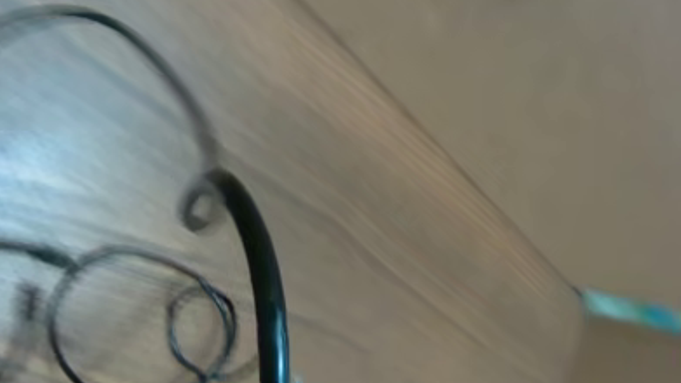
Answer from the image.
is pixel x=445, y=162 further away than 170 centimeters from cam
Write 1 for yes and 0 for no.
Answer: 0
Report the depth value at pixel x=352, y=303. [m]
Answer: around 0.620 meters
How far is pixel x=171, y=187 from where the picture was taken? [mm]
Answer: around 459 millimeters
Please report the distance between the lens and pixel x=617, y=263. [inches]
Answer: around 32.8 inches
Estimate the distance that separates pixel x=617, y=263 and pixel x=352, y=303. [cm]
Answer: around 43.3 centimeters
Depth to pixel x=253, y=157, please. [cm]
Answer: around 51.6 centimeters
